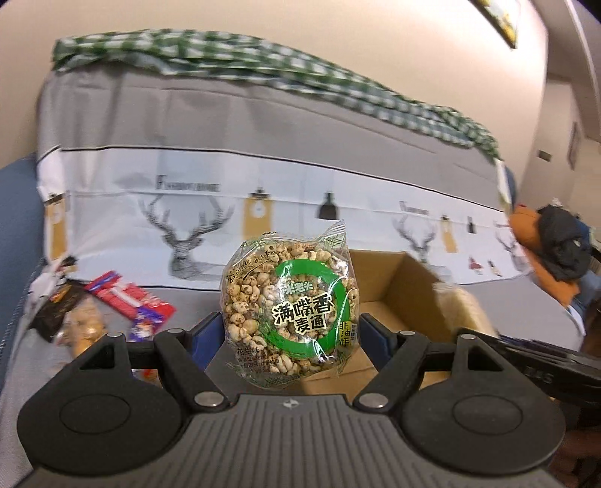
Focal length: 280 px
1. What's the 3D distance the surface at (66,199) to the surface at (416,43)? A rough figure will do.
1.18 m
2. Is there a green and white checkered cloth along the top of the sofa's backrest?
Yes, a green and white checkered cloth runs along the top.
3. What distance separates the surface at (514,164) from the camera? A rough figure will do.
1.37 m
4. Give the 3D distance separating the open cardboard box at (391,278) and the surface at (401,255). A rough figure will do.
0.05 m
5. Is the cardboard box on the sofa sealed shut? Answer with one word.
No
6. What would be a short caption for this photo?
Gripper holding a snack bag
